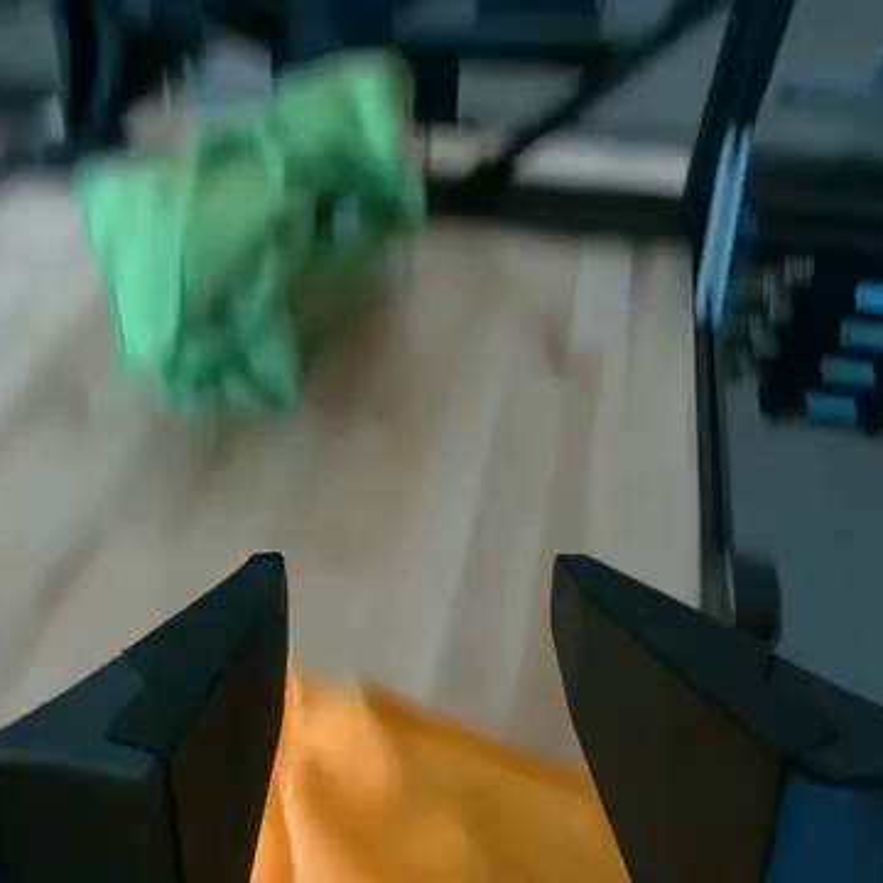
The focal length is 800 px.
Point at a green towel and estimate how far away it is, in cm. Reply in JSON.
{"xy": [236, 224], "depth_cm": 50.2}
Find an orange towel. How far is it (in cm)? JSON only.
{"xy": [405, 800], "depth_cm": 24.3}
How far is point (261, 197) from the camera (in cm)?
51.0
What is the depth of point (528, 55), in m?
0.979
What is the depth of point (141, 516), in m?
0.524
